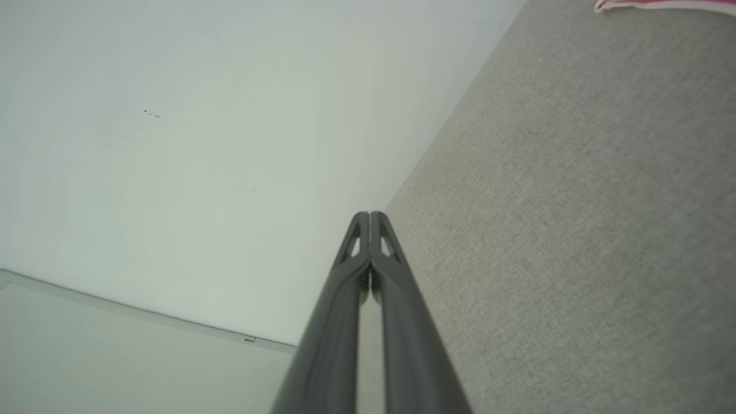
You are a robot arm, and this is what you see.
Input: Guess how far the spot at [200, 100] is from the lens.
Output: 587 millimetres.
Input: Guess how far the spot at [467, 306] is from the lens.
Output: 215 millimetres.
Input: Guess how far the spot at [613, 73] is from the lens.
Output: 177 millimetres.
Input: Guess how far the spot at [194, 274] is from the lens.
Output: 865 millimetres.
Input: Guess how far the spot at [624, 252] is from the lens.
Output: 137 millimetres.
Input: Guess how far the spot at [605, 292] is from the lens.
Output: 138 millimetres.
